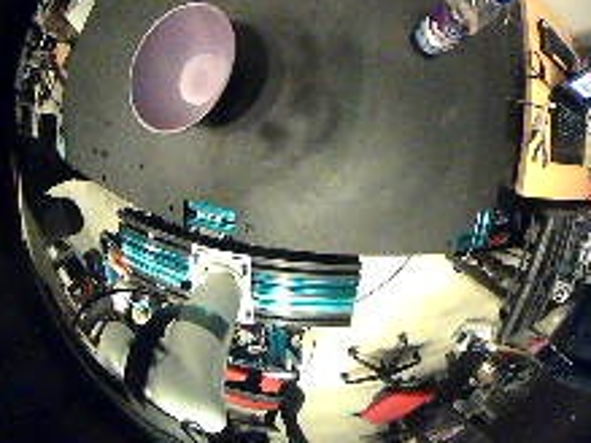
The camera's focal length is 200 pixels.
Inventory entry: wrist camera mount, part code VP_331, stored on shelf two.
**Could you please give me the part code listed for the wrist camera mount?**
VP_331

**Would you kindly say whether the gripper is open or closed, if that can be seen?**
Can't tell; no gripper fingers are clearly visible

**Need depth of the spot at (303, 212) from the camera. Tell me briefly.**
The depth of the spot at (303, 212) is 0.331 m.

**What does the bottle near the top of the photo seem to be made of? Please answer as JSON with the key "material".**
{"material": "plastic"}

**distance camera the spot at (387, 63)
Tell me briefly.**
Relative to the camera, the spot at (387, 63) sits at a depth of 0.237 m.

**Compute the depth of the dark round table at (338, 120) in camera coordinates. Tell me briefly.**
The dark round table at (338, 120) sits 0.279 m from the camera.

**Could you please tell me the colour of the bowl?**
Light purple

